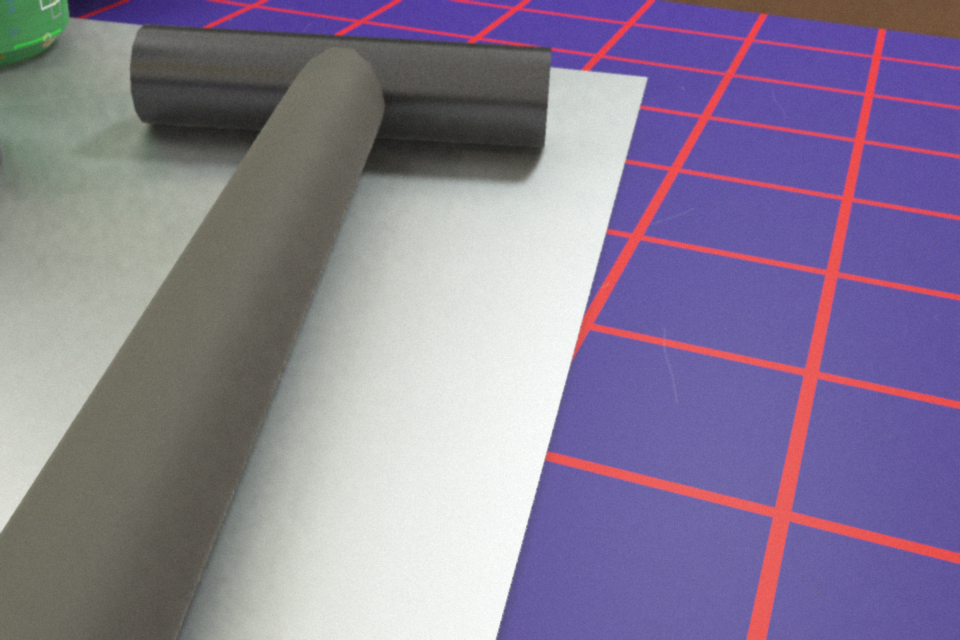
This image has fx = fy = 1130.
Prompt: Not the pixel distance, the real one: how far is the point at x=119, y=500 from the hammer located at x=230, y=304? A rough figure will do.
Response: 2 inches.

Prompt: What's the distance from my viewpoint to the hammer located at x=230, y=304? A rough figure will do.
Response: 7 inches.

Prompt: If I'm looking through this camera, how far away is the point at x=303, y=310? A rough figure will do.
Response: 8 inches.

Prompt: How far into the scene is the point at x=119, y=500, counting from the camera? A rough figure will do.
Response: 5 inches.

